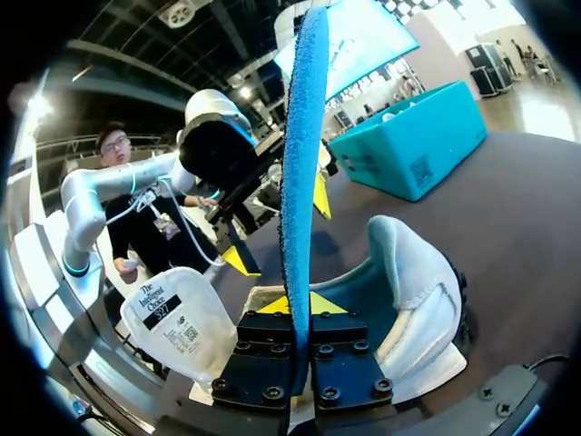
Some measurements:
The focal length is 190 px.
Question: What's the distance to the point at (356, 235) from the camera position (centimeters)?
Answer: Roughly 32.9 cm

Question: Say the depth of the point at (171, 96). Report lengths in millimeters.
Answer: Roughly 3278 mm

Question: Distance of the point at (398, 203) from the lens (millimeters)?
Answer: Roughly 319 mm

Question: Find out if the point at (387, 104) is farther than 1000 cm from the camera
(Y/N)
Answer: N

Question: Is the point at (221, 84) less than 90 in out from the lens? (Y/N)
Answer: N

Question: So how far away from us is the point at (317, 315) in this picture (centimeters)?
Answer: Roughly 8.3 cm

